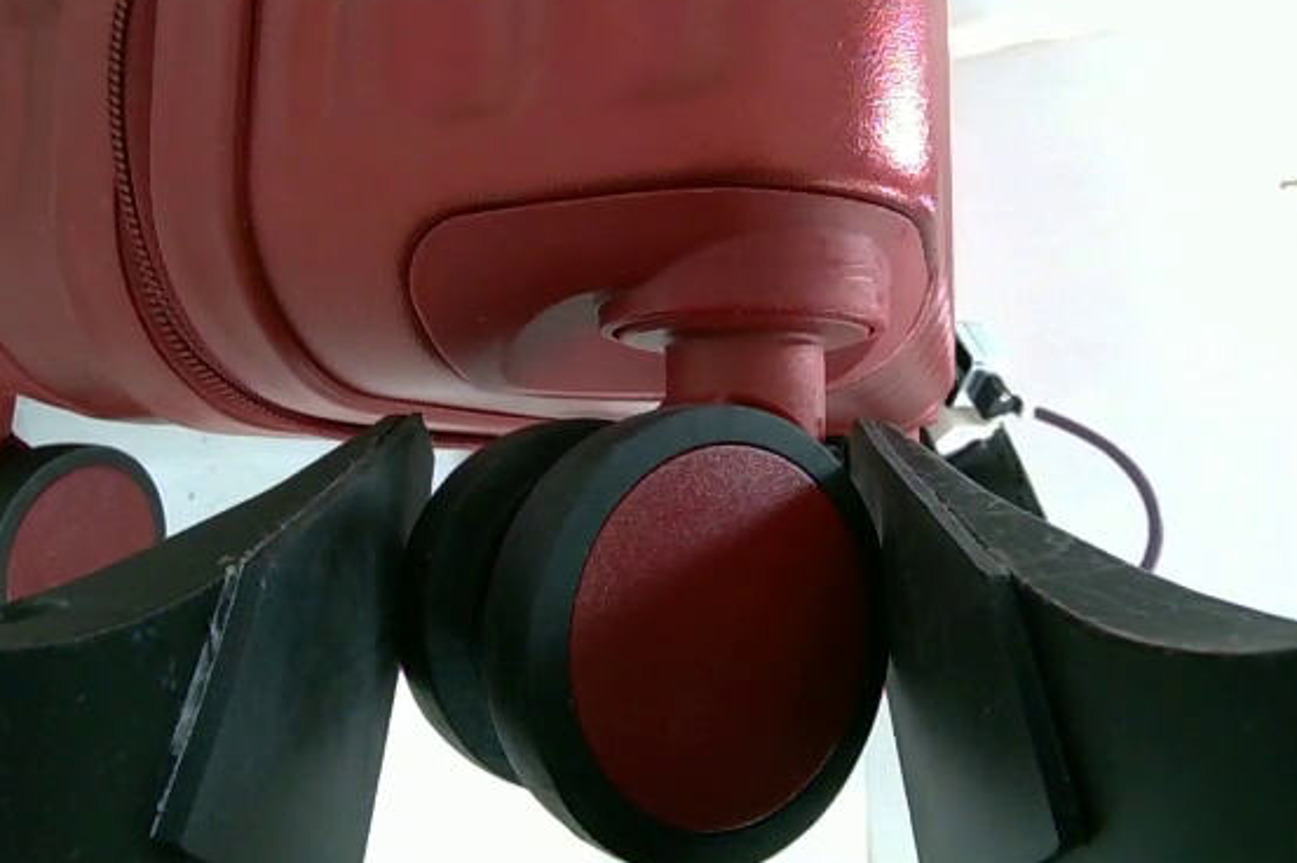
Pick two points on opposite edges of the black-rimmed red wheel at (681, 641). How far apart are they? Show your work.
Actual size ~ 5.1 cm
Opposite edges: (481, 641), (885, 641)
Size in pixels = 885 - 481 = 404 px
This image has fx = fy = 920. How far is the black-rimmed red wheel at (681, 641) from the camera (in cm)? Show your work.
Depth = focal length * actual size / size in pixels = 920 * 5.1 / 404 = 11.6 cm
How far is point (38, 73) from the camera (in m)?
0.15
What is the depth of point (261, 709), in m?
0.09
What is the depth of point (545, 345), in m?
0.14
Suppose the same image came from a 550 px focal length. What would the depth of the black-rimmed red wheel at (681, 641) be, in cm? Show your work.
Depth = focal length * actual size / size in pixels = 550 * 5.1 / 404 = 6.9 cm
